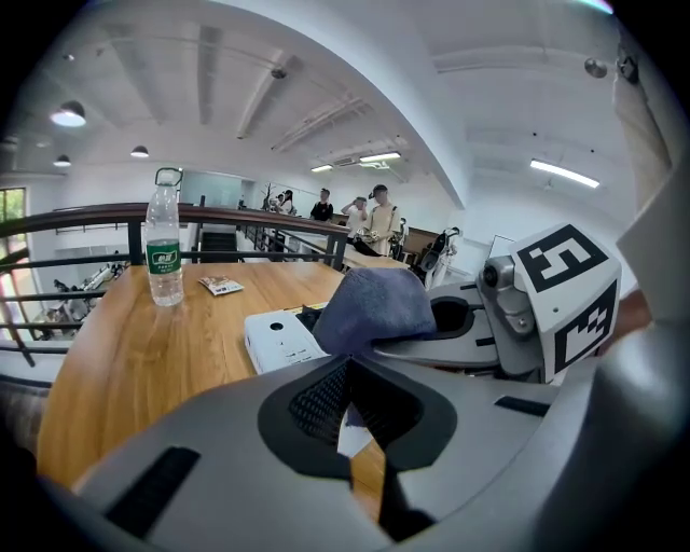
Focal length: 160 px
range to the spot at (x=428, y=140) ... 140.5 cm
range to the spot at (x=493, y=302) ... 10.2 cm
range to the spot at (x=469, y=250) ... 329.6 cm
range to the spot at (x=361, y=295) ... 11.0 cm
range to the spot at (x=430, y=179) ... 371.9 cm
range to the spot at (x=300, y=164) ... 511.3 cm
